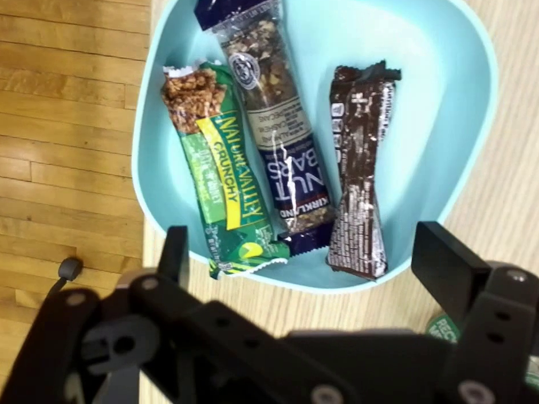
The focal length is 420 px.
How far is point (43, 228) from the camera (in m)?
1.262
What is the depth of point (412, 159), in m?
0.260
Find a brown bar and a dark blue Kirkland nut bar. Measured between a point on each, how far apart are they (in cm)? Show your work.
Brown bar: at (360, 163), depth ≈ 22.9 cm
Dark blue Kirkland nut bar: at (278, 114), depth ≈ 24.1 cm
Gap across the image ≈ 5.2 cm
Depth gap = 24.1 - 22.9 = 1.2 cm
Distance = √(gap across the image² + depth gap²) = √(5.2² + 1.2²) = 5.3 cm
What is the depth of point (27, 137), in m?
1.169
